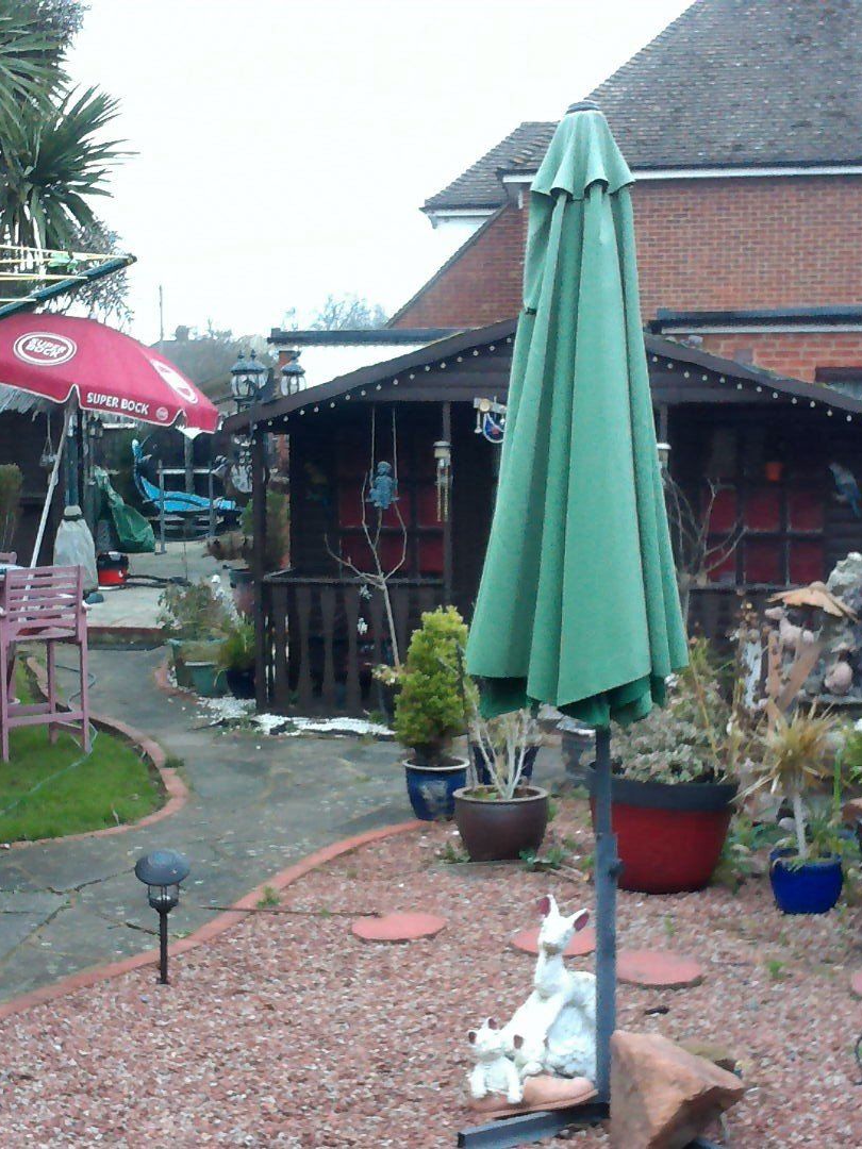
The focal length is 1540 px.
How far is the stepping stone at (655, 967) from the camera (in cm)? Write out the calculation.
Edge pixels: (616, 966), (703, 972)
Real size ≈ 31.8 cm
Size in the image = √((703 − 616)² + (972 − 966)²) = 87 px
Distance = focal length × real size ÷ size in the image = 1540 × 31.8 ÷ 87 = 562.9 cm
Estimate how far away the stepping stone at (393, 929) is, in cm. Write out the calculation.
Edge pixels: (350, 927), (444, 927)
Real size ≈ 38.6 cm
Size in the image = 444 − 350 = 94 px
Distance = focal length × real size ÷ size in the image = 1540 × 38.6 ÷ 94 = 632.4 cm
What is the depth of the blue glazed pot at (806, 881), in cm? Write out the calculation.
Edge pixels: (769, 878), (843, 878)
Real size ≈ 30.4 cm
Size in the image = 843 − 769 = 74 px
Distance = focal length × real size ÷ size in the image = 1540 × 30.4 ÷ 74 = 632.6 cm
